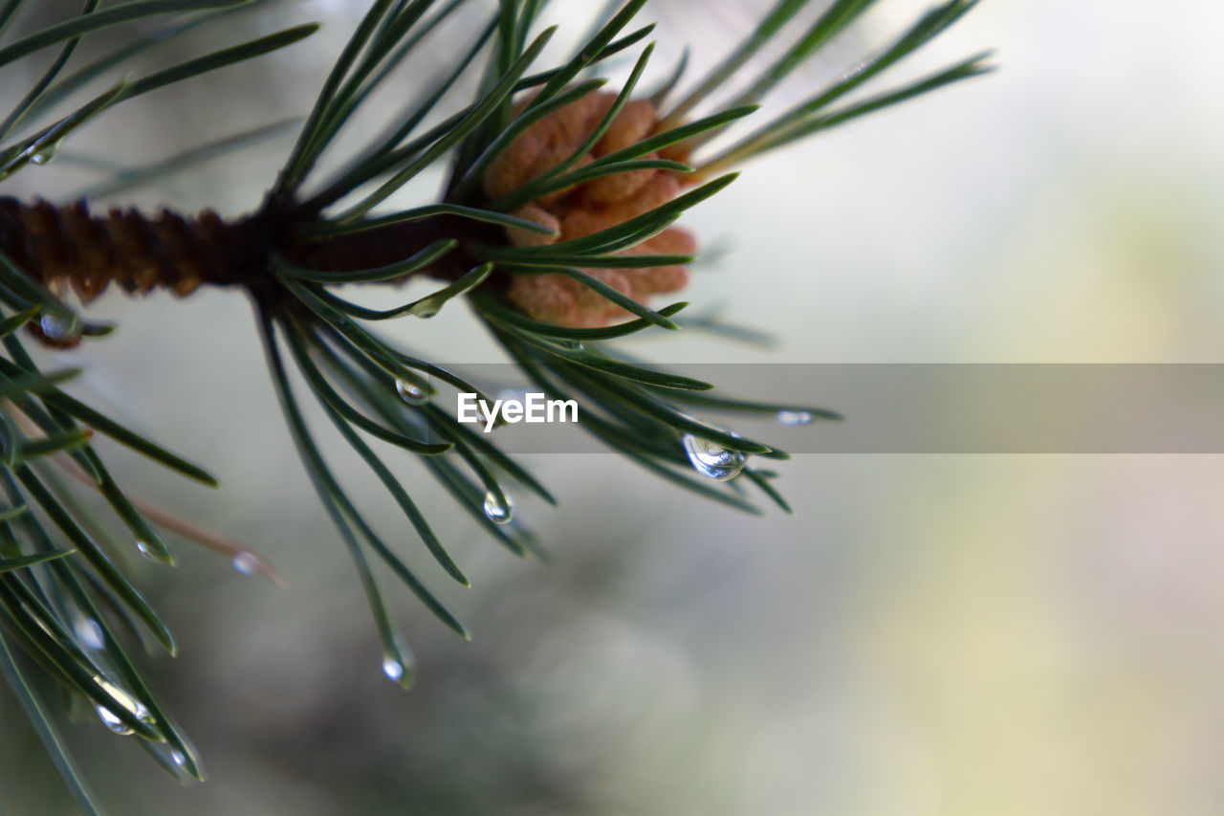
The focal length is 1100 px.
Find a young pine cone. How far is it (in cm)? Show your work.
Position in the image: (589, 209)
Edge pixels: (581, 99), (597, 323)
Size in pixels = sqrt((597 - 581)^2 + (323 - 99)^2) = 225 px
True size: about 1.8 cm
Distance = focal length * true size / size in pixels = 1100 * 1.8 / 225 = 8.8 cm
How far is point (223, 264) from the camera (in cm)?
8.6
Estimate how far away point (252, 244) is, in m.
0.088
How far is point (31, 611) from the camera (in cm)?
7.8
